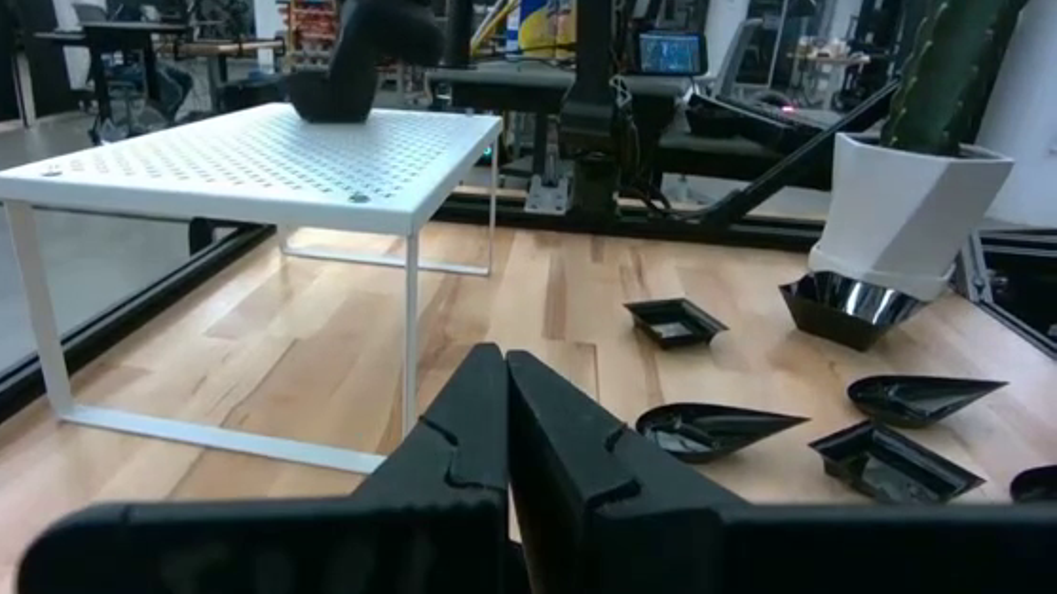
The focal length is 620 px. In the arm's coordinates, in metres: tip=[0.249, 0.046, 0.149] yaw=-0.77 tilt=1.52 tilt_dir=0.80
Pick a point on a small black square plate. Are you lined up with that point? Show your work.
Small black square plate: at (890, 469)
Spot straight below the gripper: below the picture
Gap right in the picture ≈ 0.253 m
Gap up in the picture ≈ 0.193 m
Picture right, in the arm's axes = (cos(yaw), sin(yaw)) = (cos(-0.77), sin(-0.77)) = (0.718, -0.696)
Picture up, in the arm's axes = (-sin(yaw), cos(yaw)) = (0.696, 0.718)
Move = gap right × picture right + gap up × picture up = 0.253 × (0.718, -0.696) + 0.193 × (0.696, 0.718) = (0.316, -0.038) m
Target = tip + move = (0.249, 0.046) + (0.316, -0.038) = (0.565, 0.008) m
Length of the move = √(0.316² + (-0.038)²) = 0.318 m
Lined up (within 0.02 m)? 0.318 ≥ 0.02, so no
